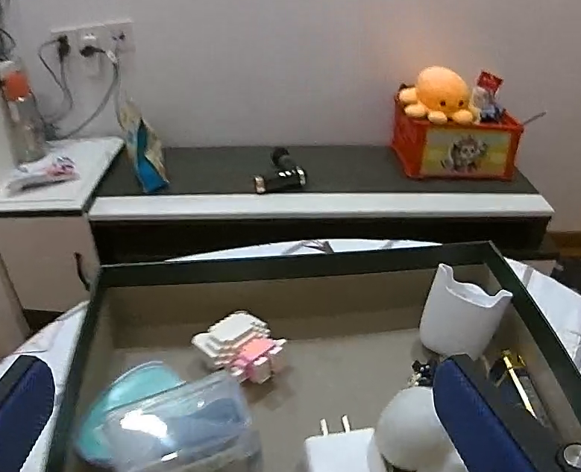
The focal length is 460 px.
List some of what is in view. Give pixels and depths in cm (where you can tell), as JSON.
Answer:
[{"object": "dark-rimmed tray", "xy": [289, 266], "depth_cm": 30.5}, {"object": "clear plastic box", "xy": [183, 451]}]

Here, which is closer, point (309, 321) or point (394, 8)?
point (309, 321)

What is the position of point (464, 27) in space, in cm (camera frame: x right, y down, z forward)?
(51.5, -59.2, 116.6)

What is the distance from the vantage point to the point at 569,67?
122.9 cm

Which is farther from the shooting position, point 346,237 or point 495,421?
point 346,237

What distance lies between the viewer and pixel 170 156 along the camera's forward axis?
1252mm

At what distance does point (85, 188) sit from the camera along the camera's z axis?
3.441ft

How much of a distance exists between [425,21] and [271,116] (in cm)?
52.9

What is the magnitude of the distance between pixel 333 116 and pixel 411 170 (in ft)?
0.929

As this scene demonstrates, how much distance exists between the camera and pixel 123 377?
23.9 cm

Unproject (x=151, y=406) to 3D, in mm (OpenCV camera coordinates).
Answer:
(-53, 66, 163)

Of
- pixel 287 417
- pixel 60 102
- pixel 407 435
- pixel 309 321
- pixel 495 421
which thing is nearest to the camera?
pixel 495 421

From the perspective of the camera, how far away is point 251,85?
123.3 cm

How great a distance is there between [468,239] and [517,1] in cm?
73.0

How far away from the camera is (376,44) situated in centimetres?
118.9

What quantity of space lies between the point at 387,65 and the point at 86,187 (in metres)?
0.880

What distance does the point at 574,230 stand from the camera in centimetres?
159.2

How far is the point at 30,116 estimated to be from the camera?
1.121m
